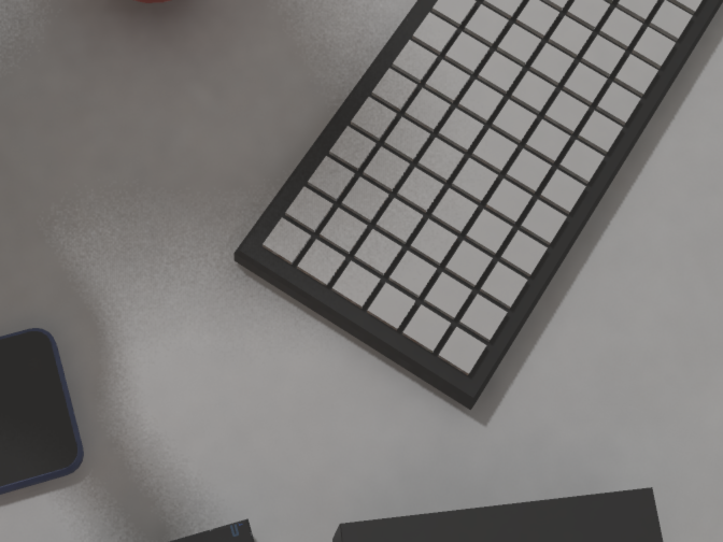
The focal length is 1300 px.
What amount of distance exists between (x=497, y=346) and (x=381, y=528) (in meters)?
0.109

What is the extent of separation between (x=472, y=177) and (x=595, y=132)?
2.61 inches

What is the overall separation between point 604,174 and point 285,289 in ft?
0.538

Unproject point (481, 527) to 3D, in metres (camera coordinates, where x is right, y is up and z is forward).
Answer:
(0.049, -0.105, 0.533)

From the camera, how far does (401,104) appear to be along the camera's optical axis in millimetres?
627

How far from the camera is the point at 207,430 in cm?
58.2

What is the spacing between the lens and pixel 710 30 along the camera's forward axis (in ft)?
2.221

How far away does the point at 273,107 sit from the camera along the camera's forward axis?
63.9cm

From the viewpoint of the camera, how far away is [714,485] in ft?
1.951

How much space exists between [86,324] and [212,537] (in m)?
0.121

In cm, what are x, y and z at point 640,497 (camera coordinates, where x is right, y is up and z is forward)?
(11.7, -9.5, 54.3)

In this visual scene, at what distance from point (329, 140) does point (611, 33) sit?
15.4cm

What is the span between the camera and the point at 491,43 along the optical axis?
0.644 m

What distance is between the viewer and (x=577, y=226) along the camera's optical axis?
61.7 centimetres

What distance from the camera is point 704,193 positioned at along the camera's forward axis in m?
0.645

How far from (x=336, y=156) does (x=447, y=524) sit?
185 millimetres

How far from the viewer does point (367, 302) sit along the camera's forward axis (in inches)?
23.41

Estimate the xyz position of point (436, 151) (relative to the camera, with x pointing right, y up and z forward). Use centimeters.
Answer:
(3.6, 5.7, 62.0)
